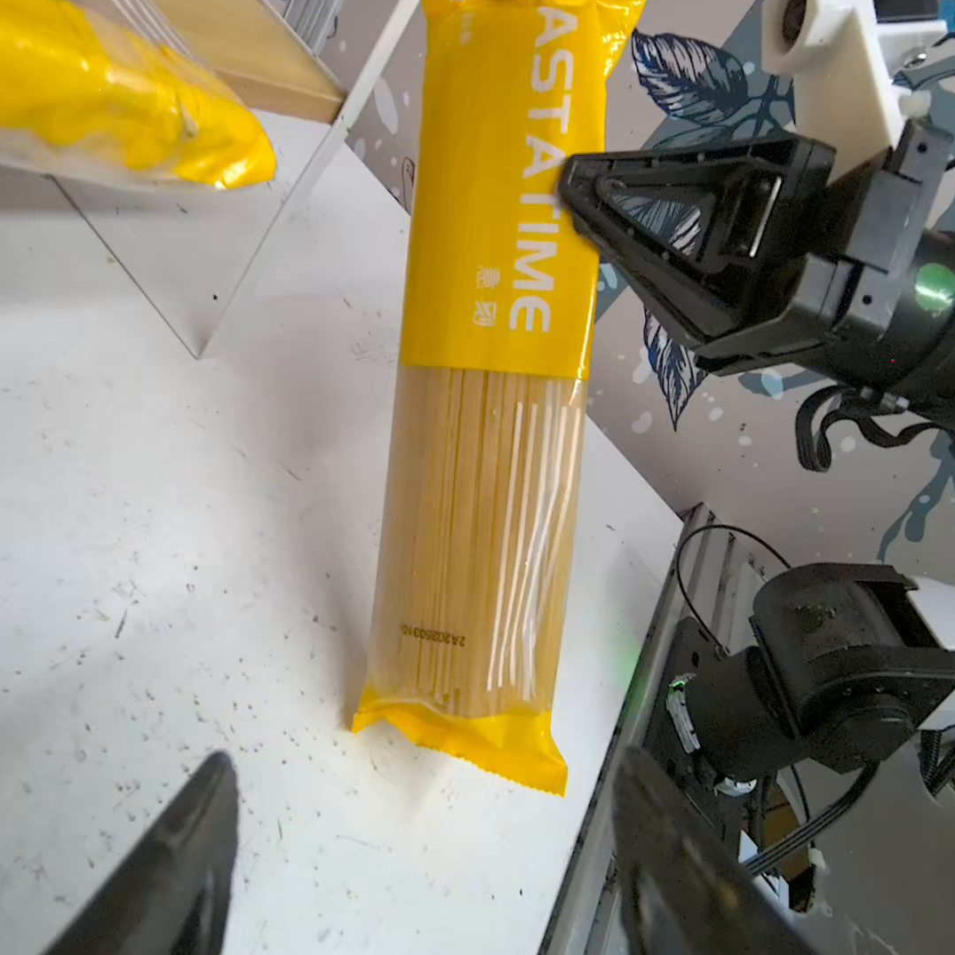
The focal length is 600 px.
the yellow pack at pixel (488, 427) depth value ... 23 cm
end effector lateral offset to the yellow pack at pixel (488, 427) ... right 3 cm
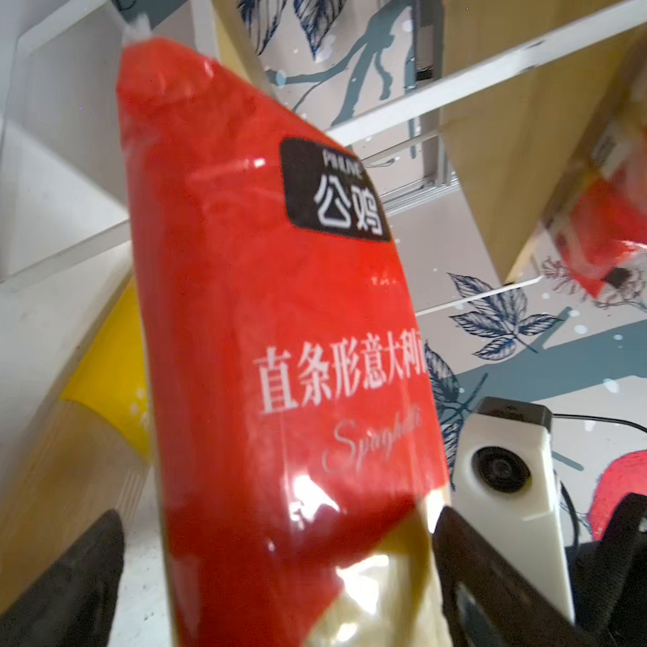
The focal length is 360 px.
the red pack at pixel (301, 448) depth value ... 7 cm
